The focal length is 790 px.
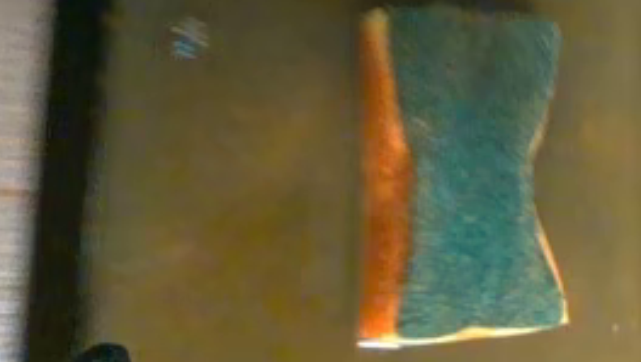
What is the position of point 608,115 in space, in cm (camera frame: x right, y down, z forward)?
(9.2, -2.1, 24.0)

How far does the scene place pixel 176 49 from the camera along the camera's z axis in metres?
0.230

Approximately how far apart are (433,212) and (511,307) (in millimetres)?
33

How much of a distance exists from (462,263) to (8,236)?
0.120 m

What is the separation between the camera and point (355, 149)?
0.234m

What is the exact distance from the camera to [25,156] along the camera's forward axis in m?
0.229

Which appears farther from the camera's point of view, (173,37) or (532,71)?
(173,37)

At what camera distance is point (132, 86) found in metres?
0.228

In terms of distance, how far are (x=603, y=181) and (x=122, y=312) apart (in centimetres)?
14.5

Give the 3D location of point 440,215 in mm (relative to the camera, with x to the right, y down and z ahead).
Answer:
(32, 9, 207)

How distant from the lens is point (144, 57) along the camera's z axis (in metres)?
0.229

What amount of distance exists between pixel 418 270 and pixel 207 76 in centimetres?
8.2

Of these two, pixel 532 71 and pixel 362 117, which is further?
pixel 362 117

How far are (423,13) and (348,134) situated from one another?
1.72 inches

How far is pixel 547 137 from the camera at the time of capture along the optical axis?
9.40 inches

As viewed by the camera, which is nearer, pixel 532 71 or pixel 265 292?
pixel 532 71

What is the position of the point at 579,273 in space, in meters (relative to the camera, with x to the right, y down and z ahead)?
(0.080, 0.029, 0.237)

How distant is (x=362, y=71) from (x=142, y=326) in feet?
0.304

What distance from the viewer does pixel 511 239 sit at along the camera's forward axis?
208 mm

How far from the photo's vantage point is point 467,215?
20.7 cm

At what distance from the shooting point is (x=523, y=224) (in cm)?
20.8
